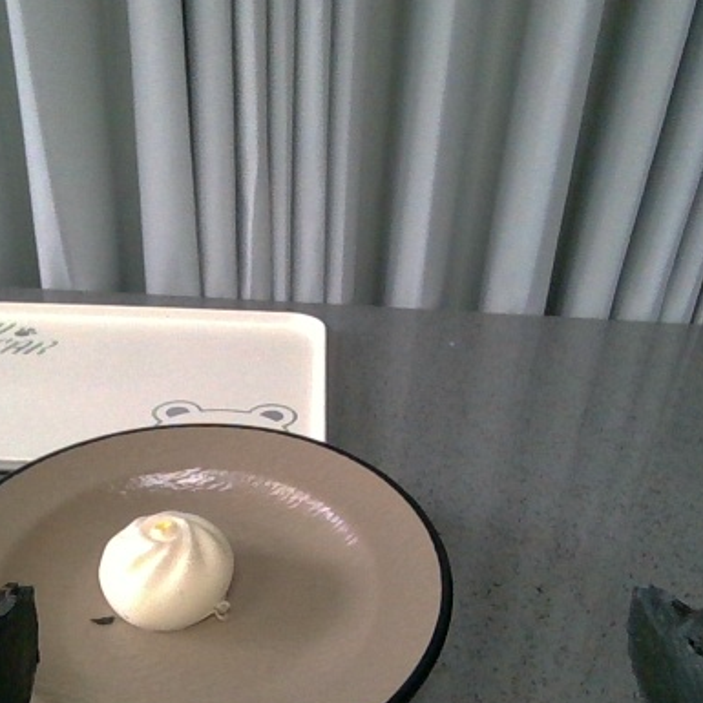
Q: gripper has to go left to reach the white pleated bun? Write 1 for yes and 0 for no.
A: 1
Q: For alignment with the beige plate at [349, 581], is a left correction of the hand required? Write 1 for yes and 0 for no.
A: 0
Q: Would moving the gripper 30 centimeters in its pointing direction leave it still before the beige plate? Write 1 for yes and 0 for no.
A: 0
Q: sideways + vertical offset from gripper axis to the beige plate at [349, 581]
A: Shift 3.3 centimeters to the right and 14.7 centimeters down.
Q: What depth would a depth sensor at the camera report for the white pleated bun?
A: Roughly 29.7 centimeters from the viewpoint.
